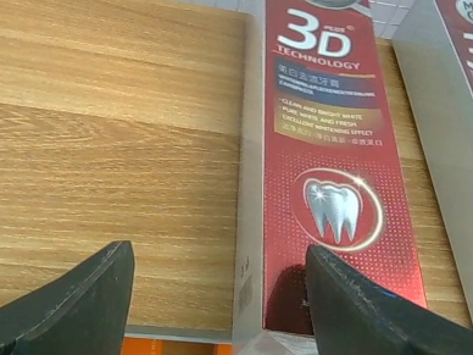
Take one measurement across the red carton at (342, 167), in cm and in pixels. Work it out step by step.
True size ≈ 6.2 cm
Opposite edges: (241, 163), (400, 170)
Apparent size = √((400 − 241)² + (170 − 163)²) = 159 px
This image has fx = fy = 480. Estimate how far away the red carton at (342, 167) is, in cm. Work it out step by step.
Depth = focal length × true size ÷ apparent size = 480 × 6.2 ÷ 159 = 18.7 cm
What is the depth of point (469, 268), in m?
0.199
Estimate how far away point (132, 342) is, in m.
0.294
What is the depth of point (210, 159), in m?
0.215
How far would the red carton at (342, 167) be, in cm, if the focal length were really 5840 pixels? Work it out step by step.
Depth = focal length × true size ÷ apparent size = 5840 × 6.2 ÷ 159 = 227.7 cm
